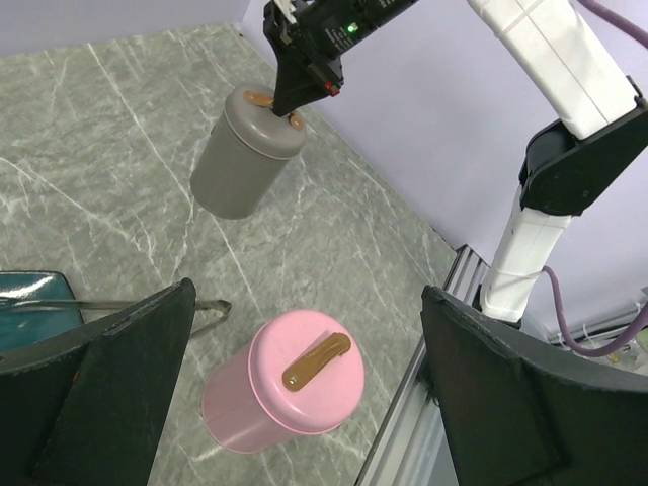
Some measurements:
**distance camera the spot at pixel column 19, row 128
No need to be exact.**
48 cm

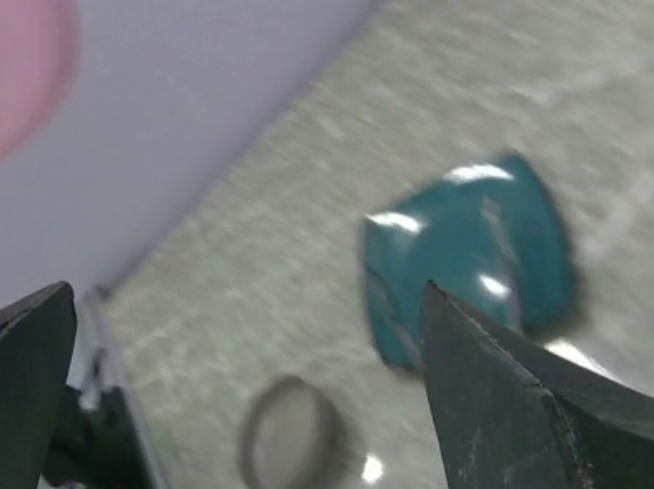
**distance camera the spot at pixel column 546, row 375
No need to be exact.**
10 cm

